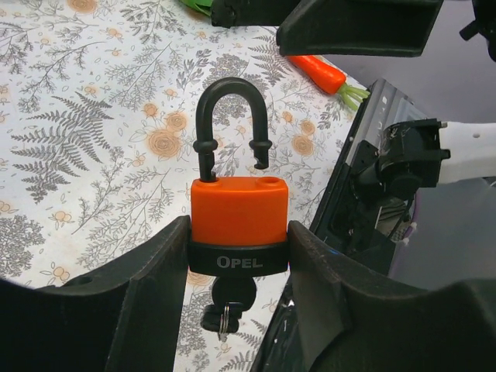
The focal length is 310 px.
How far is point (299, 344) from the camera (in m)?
0.36
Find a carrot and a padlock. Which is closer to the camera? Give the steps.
Carrot: at (328, 77), depth ≈ 54.1 cm
Padlock: at (238, 212), depth ≈ 12.7 cm
Depths: 12.7 < 54.1
Closer to the camera: padlock
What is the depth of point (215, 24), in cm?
17.1
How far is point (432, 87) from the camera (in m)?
0.61
